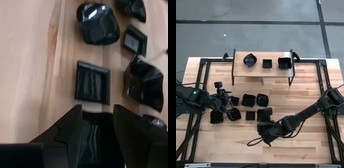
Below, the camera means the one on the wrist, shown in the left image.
How do the spot at pixel <163, 38> and the glossy plate @ <95, 136> compare, which is closer to the camera? Reply in plain English. Answer: Between the spot at pixel <163, 38> and the glossy plate @ <95, 136>, the lens is nearest to the glossy plate @ <95, 136>.
How far is the square plate @ <93, 81> from the glossy plate @ <95, 136> (cm)? Roughly is fine. Reply in plain English. Answer: The 3D distance between the square plate @ <93, 81> and the glossy plate @ <95, 136> comes to 8 centimetres.
How far does the camera sit from the square plate @ <93, 81> (cm)? Roughly is fine. Reply in plain English. Answer: Measured from the camera, the square plate @ <93, 81> is 25 centimetres away.
Please compute the straight-line distance between the spot at pixel <17, 63> and the spot at pixel <67, 90>. Measure in cm. Roughly is fine. Reply in plain English. Answer: Straight-line distance, the spot at pixel <17, 63> to the spot at pixel <67, 90>: 8 centimetres.
depth of the spot at pixel <67, 90>
Measure in cm. Roughly is fine. Reply in plain English. Answer: Looking through the camera, the spot at pixel <67, 90> is about 23 centimetres away.
Can you tell how far the spot at pixel <64, 25> is from the camera (cm)? Roughly is fine. Reply in plain English. Answer: From where the picture was taken, the spot at pixel <64, 25> is about 26 centimetres away.
